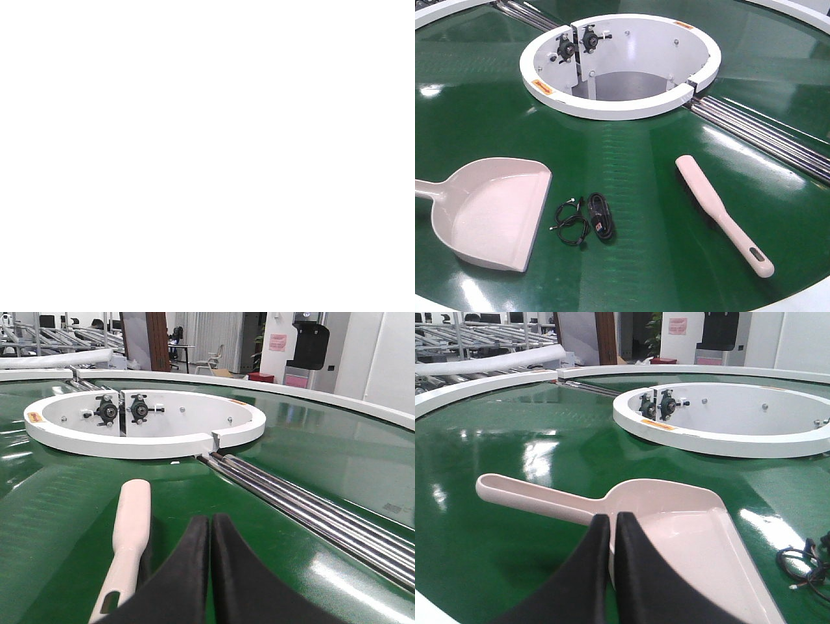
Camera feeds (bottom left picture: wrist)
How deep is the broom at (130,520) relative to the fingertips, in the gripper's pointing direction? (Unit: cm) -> 20.1 centimetres
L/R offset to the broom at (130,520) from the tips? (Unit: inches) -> Left: 3.3 inches
